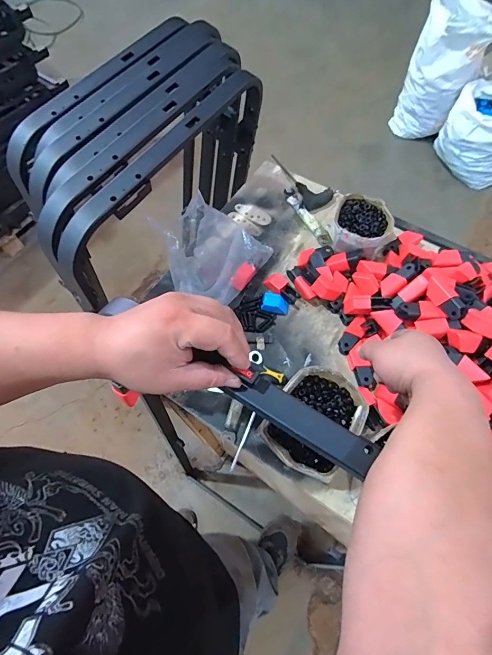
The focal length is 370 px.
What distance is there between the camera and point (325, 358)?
28.30 inches

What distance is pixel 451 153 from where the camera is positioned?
209.3cm

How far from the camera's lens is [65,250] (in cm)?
50.4

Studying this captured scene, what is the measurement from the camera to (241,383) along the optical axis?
1.138 feet

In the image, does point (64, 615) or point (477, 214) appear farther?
point (477, 214)

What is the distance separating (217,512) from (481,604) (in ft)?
4.06

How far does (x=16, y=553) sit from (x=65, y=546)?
0.03 m

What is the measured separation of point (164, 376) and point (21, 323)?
0.432ft

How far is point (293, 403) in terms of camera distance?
13.94 inches

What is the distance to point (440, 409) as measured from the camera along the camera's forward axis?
0.31 m

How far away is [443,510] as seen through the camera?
0.24 meters

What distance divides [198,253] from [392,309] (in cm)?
42.2

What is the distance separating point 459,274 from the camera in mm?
704

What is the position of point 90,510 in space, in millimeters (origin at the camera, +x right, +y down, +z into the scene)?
(-133, 156, 317)

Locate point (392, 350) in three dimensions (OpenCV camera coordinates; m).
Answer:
(0.156, 0.025, 0.396)

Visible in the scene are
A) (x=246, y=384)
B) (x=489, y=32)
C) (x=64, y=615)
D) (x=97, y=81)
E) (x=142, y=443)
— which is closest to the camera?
(x=64, y=615)

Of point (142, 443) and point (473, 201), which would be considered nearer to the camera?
point (142, 443)

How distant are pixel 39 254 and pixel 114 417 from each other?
97.7 centimetres

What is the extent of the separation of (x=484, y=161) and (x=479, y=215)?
0.28m

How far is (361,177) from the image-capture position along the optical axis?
7.632 ft

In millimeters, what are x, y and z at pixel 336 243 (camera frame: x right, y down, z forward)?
(192, -177, 784)

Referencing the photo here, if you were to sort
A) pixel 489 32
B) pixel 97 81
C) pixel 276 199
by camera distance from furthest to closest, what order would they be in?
pixel 489 32 → pixel 276 199 → pixel 97 81
